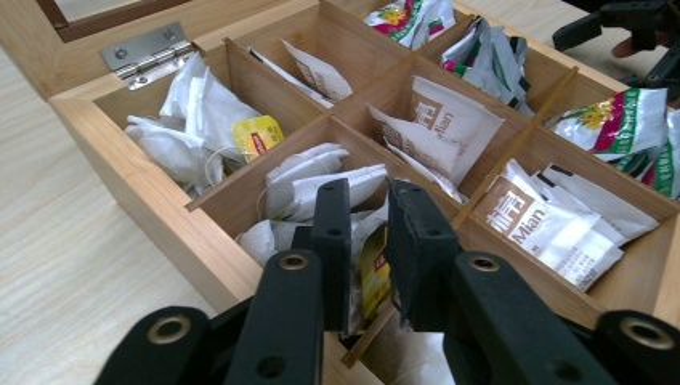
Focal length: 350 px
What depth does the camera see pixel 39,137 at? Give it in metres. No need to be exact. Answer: 0.22 m.
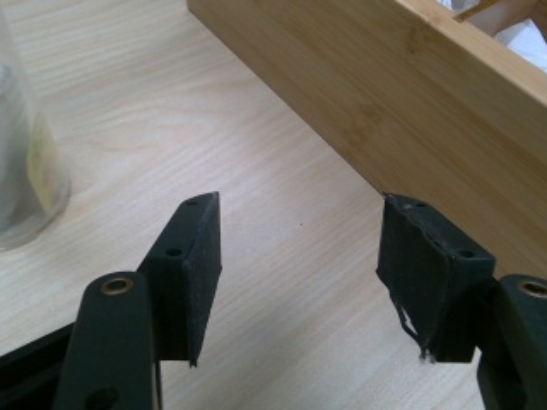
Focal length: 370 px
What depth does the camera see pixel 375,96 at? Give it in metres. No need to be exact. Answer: 0.15 m.
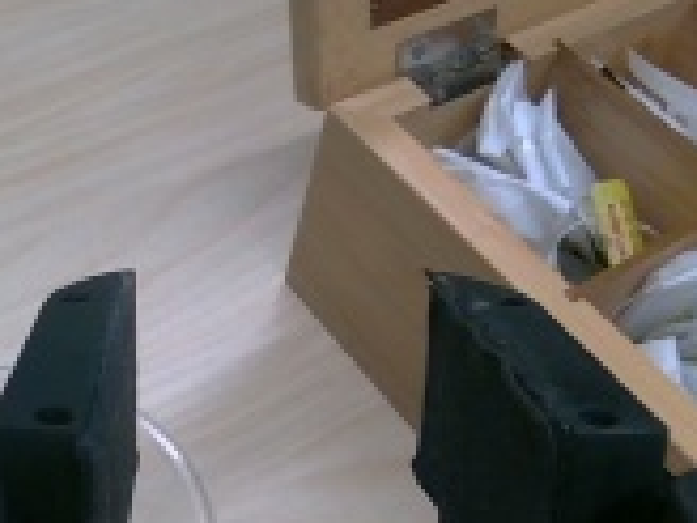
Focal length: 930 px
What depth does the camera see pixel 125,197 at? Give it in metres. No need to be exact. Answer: 0.32 m.
